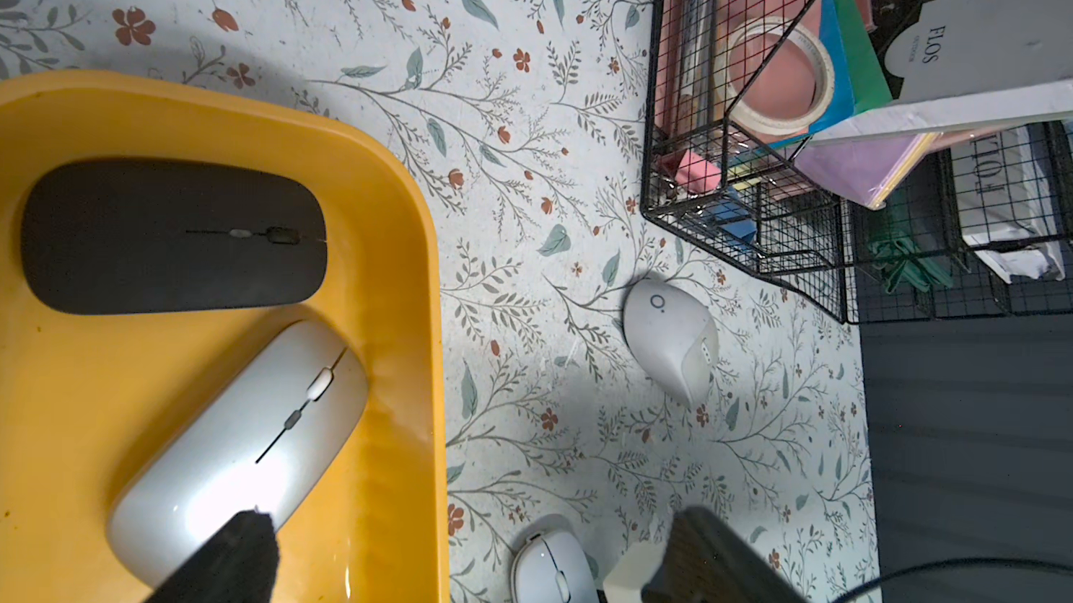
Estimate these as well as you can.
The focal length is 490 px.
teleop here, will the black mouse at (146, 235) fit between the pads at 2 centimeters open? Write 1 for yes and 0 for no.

0

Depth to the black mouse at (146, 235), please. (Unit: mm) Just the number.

185

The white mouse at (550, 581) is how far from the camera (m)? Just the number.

0.279

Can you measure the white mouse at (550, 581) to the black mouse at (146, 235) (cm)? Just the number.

26.6

